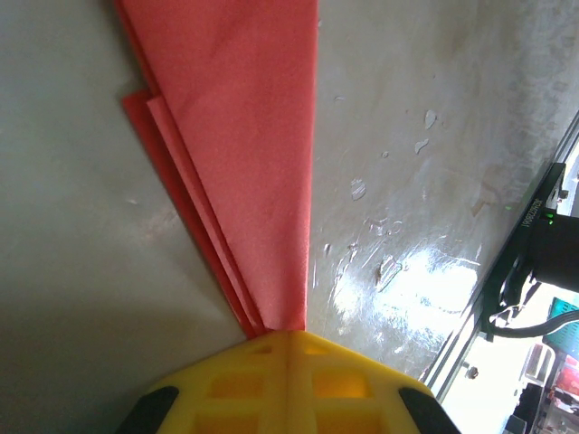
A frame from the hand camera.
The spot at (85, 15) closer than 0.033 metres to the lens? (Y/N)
N

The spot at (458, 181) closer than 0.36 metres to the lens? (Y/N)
Y

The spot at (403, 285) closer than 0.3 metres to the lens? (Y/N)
Y

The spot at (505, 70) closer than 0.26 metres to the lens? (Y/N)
Y

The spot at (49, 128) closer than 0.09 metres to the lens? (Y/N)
Y

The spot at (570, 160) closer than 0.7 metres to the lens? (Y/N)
Y

